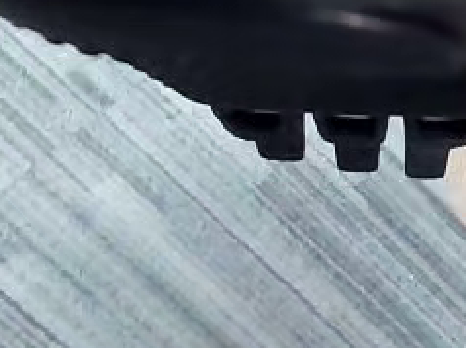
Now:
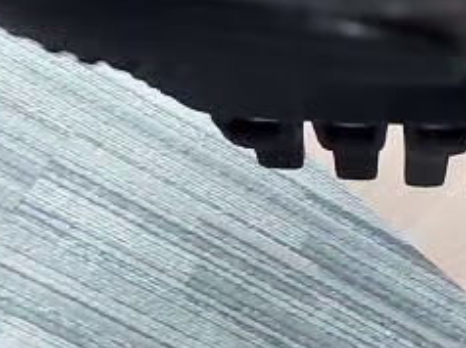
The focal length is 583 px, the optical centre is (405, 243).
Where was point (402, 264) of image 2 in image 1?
[436, 222]
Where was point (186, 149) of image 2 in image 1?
hidden
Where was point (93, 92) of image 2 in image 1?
hidden
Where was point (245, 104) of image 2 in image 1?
on the gripper
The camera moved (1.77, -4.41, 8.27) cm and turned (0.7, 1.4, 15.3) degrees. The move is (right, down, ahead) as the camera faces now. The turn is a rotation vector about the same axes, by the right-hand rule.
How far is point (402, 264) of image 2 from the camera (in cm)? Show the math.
Same point in image 1: (436, 222)
Lens distortion: small
Without the rotation = (436, 222) rotated by (-0.7, -1.4, -15.3) degrees = (416, 224)
Parallax in y = 224 − 264 = -40 px
Pixels from centre = 224 − 243 = -19 px
Depth = (focal length × move down − pixels from centre × move ahead) / parallax = (583 × (-4.41) − (-19) × 8.27) / (-40) = (-2571.03 − (-157.13)) / (-40) = -2413.9 / (-40) = 60.3 cm
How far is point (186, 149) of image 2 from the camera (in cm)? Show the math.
Same point in image 1: hidden, so can't triangulate
Depth ≈ 56.3 cm
